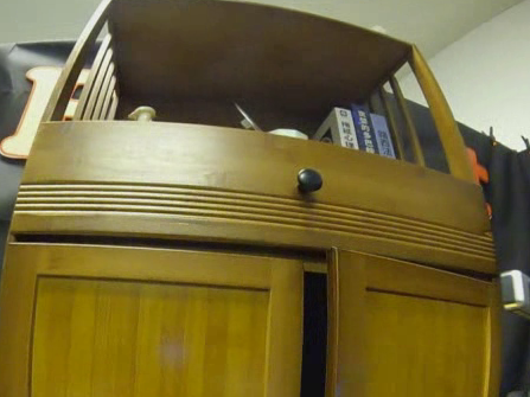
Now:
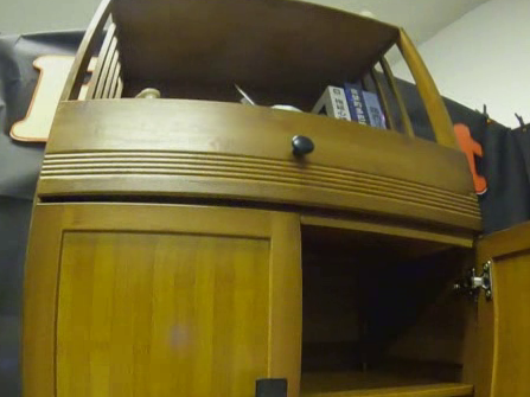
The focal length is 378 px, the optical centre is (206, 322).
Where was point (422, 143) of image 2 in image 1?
[436, 176]
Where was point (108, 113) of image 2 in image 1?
[94, 137]
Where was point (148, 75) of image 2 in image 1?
[146, 89]
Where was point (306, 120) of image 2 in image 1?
[312, 149]
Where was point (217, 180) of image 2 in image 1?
[211, 220]
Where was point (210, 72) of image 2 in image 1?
[210, 88]
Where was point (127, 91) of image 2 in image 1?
[121, 108]
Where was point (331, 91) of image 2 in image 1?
[337, 113]
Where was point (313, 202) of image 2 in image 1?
[318, 246]
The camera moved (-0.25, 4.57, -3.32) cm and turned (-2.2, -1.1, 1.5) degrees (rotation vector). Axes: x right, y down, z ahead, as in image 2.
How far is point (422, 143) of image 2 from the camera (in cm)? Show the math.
Match in image 1: (436, 176)
Lens distortion: too large to triangulate
Depth by eye ≈ 39.8 cm
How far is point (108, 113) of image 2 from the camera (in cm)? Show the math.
Match in image 1: (94, 137)
Lens distortion: too large to triangulate
Depth by eye ≈ 35.7 cm
